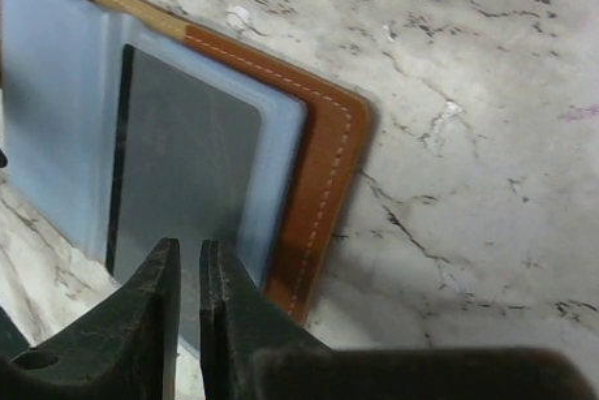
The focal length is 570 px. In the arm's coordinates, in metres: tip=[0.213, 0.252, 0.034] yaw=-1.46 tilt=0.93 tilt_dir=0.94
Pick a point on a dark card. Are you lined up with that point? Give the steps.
Dark card: pixel (184, 150)
Spot straight below the gripper: (246, 227)
Error right in the picture ~ -0.018 m
Error up in the picture ~ 0.021 m
Picture right, in the arm's axes = (cos(yaw), sin(yaw)) = (cos(-1.46), sin(-1.46)) = (0.111, -0.994)
Picture up, in the arm's axes = (-sin(yaw), cos(yaw)) = (0.994, 0.111)
Move = error right * picture right + error up * picture up = -0.018 * (0.111, -0.994) + 0.021 * (0.994, 0.111) = (0.019, 0.020) m
Target = tip + move = (0.213, 0.252) + (0.019, 0.020) = (0.232, 0.272) m
Length of the move = sqrt(0.019**2 + 0.020**2) = 0.028 m
Lined up (within 0.02 m)? 0.028 >= 0.02, so no
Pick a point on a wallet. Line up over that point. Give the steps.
Wallet: pixel (334, 142)
Spot straight below the gripper: (246, 227)
Error right in the picture ~ 0.031 m
Error up in the picture ~ 0.031 m
Picture right, in the arm's axes = (cos(yaw), sin(yaw)) = (cos(-1.46), sin(-1.46)) = (0.111, -0.994)
Picture up, in the arm's axes = (-sin(yaw), cos(yaw)) = (0.994, 0.111)
Move = error right * picture right + error up * picture up = 0.031 * (0.111, -0.994) + 0.031 * (0.994, 0.111) = (0.034, -0.027) m
Target = tip + move = (0.213, 0.252) + (0.034, -0.027) = (0.247, 0.225) m
Length of the move = sqrt(0.034**2 + (-0.027)**2) = 0.043 m
Lined up before the move (within 0.02 m)? 0.043 >= 0.02, so no
